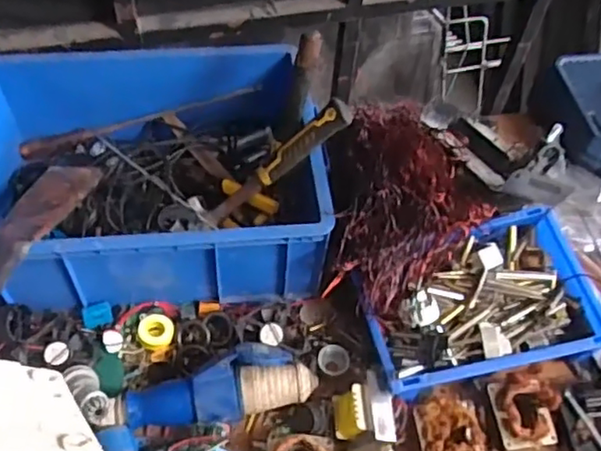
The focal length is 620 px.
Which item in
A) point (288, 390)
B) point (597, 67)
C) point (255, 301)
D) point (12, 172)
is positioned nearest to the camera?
point (288, 390)

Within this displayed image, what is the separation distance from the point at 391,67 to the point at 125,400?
3.427 ft

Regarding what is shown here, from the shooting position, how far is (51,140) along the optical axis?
103.7 cm

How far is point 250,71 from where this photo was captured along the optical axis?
3.284ft

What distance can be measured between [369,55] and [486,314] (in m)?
0.81

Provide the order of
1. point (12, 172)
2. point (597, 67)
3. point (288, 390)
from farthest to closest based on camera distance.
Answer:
point (597, 67)
point (12, 172)
point (288, 390)

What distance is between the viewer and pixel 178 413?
755 millimetres

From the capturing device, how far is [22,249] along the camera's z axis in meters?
0.71

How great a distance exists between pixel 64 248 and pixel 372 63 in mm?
957

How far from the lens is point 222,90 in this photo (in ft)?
3.37

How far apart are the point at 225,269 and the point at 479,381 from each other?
1.238 ft

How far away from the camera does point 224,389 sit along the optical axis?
2.494 ft

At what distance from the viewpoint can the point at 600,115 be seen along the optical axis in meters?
1.04

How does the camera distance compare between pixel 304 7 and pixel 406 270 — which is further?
pixel 304 7

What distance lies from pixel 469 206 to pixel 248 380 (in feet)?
1.25

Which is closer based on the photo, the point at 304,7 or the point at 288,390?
the point at 288,390

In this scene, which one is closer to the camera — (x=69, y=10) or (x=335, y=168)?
(x=335, y=168)

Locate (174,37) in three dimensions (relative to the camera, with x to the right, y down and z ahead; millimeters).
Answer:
(-203, -304, 1001)

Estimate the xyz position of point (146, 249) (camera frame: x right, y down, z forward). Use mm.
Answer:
(-185, 29, 747)

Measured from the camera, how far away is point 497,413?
803 millimetres

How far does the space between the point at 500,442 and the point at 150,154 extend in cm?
65.2

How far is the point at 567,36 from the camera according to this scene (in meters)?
1.86

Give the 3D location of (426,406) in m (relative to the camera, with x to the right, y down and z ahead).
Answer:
(0.161, 0.231, 0.795)
